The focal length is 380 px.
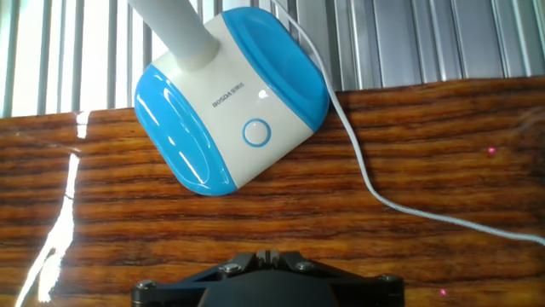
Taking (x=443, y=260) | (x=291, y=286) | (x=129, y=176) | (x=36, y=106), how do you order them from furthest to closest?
(x=36, y=106), (x=129, y=176), (x=443, y=260), (x=291, y=286)

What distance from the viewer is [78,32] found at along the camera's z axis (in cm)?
42.7

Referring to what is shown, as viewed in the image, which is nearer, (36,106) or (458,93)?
(458,93)

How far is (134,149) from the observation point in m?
0.39

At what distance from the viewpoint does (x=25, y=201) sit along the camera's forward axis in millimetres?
395

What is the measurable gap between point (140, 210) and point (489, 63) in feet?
1.20

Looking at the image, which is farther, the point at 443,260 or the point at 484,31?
the point at 484,31

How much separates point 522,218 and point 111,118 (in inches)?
15.88

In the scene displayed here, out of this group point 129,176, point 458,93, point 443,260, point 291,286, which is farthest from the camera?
point 129,176

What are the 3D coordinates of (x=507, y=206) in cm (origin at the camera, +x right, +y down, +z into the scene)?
(20.6, 5.0, 34.1)

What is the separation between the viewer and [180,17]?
0.29 metres

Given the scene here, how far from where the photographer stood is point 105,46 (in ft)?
1.38

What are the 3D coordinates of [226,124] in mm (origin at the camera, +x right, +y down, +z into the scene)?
(-45, -23, 351)

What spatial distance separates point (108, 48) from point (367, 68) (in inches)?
10.89

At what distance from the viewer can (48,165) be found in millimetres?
400

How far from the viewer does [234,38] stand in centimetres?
36.8

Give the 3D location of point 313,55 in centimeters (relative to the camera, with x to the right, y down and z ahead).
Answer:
(3.9, -9.5, 38.9)

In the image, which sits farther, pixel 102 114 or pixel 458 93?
pixel 102 114

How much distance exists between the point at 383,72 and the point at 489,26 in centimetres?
11.0

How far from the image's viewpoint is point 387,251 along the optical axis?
34.8 centimetres

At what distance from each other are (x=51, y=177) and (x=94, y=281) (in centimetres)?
11.5

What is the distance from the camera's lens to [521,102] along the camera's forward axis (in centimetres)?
35.6

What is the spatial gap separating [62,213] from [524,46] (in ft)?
1.58
